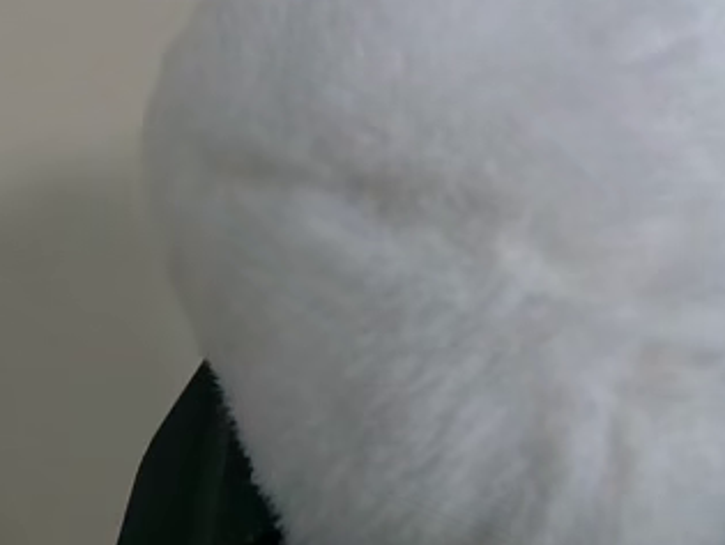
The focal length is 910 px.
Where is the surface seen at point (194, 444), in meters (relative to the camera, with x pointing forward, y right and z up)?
(0.071, -0.013, -0.013)

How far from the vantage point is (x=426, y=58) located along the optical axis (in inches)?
2.51

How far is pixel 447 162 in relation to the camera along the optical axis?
0.203ft

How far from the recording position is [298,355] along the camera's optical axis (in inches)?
2.50

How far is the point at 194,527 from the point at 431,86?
35 millimetres

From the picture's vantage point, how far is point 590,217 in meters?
0.062

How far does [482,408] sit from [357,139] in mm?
20

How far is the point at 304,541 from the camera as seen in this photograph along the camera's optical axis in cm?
6.4

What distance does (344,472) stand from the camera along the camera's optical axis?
0.062 metres

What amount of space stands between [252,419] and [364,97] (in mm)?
24

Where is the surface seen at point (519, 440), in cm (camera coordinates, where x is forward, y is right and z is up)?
(6.0, 1.0, -1.1)

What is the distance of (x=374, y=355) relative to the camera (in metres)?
0.061

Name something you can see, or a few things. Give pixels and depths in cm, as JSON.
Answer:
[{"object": "plush", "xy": [491, 258], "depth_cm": 6.1}]

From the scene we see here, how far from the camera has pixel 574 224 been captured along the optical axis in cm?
6.1
